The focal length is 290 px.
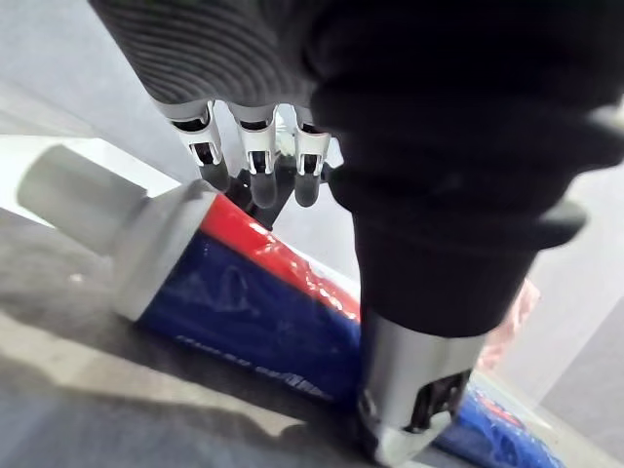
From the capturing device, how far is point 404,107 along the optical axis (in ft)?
0.154

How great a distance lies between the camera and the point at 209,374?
3.14 inches

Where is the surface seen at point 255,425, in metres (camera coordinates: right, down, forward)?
(-0.016, 0.045, 0.072)

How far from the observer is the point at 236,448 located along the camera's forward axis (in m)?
0.062

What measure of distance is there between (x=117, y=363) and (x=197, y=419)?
0.022 m

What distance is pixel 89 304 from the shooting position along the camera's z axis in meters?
0.076

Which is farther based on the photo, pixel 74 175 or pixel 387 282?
pixel 74 175

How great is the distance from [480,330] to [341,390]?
0.146ft

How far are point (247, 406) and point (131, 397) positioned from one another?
0.095 feet

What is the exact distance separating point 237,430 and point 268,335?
23 mm

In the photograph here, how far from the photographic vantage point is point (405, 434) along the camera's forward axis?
0.080 metres

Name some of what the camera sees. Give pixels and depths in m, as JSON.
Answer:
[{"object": "cap", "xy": [68, 195], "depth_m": 0.083}]

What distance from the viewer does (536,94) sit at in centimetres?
4.2

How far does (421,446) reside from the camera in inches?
3.26

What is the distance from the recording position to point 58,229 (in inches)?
3.31

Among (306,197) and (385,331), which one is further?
(306,197)

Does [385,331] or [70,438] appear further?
[385,331]

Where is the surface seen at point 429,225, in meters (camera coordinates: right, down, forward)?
(0.019, -0.003, 0.052)
